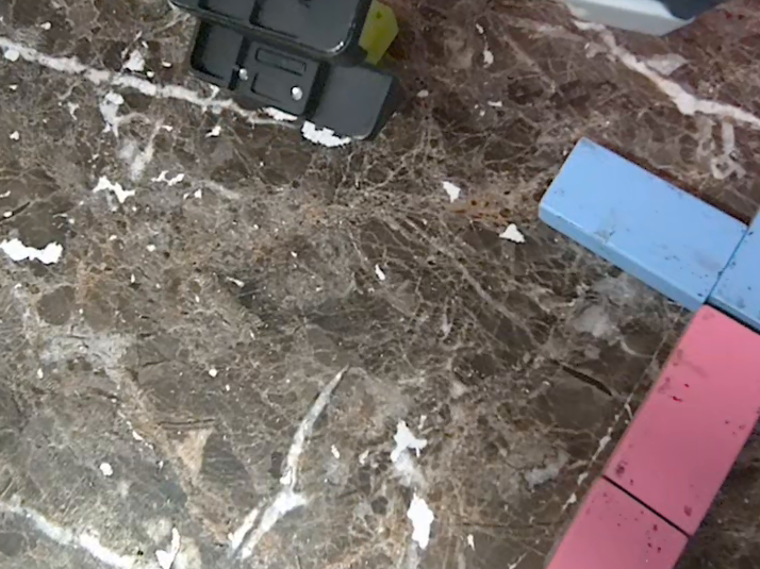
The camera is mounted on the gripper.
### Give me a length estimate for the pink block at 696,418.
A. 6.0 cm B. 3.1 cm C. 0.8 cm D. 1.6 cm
A

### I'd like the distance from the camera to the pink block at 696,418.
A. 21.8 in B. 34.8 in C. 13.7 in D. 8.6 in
D

